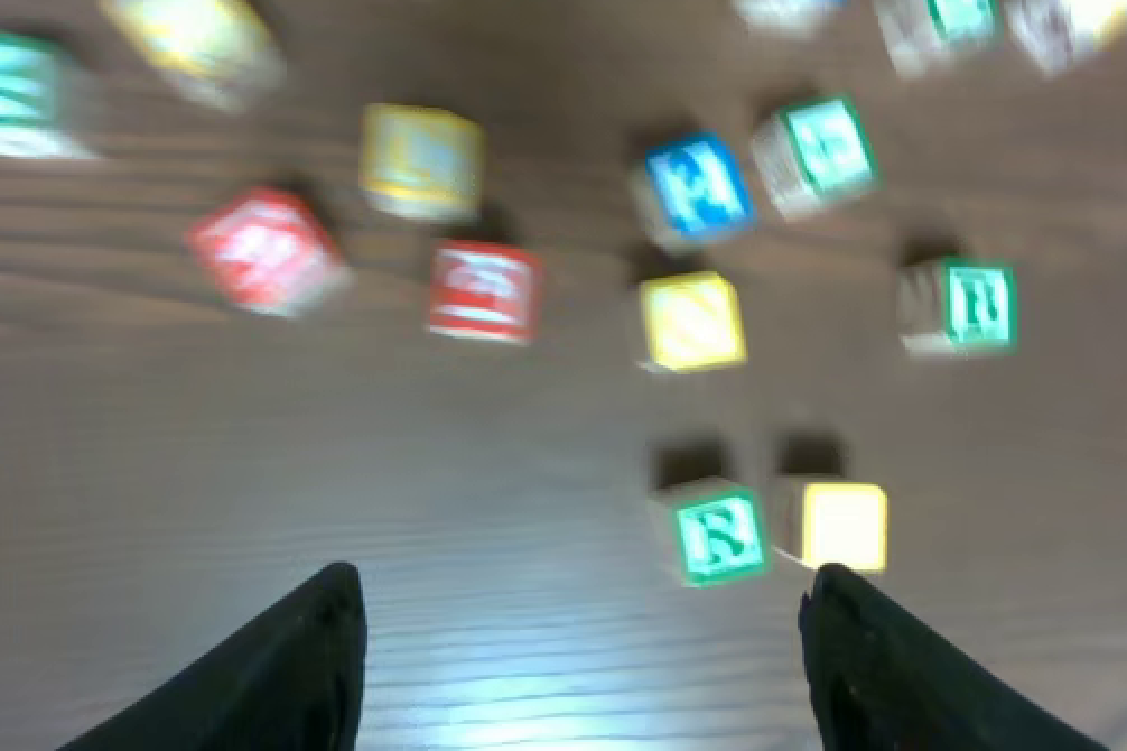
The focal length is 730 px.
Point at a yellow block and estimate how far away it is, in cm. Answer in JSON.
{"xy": [845, 505], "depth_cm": 26.2}
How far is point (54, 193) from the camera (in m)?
0.256
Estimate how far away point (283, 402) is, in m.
0.264
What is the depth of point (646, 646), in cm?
27.8
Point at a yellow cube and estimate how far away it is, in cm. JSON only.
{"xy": [691, 301], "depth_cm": 25.7}
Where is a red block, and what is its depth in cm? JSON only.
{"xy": [487, 276], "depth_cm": 24.7}
